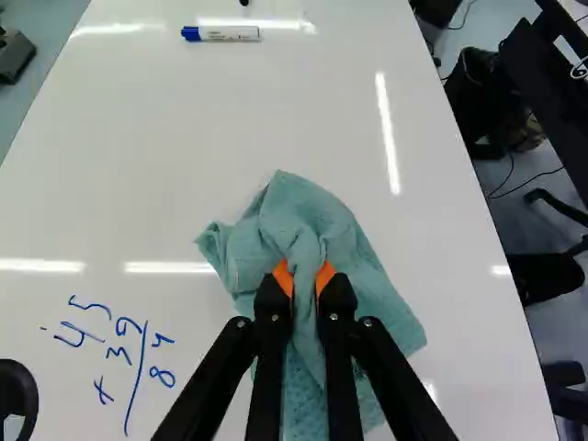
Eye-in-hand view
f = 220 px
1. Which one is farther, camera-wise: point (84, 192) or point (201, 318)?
Point (84, 192).
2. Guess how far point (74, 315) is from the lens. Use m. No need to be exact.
0.20 metres.
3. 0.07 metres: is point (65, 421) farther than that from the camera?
Yes.
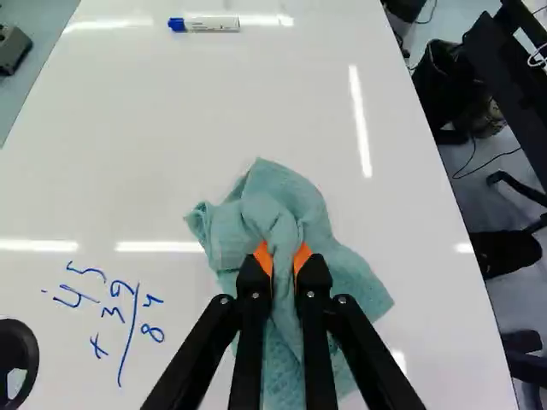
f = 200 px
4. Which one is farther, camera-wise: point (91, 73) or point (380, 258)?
Point (91, 73).
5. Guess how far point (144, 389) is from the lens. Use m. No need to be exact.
0.18 metres.
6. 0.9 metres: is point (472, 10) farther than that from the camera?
Yes.
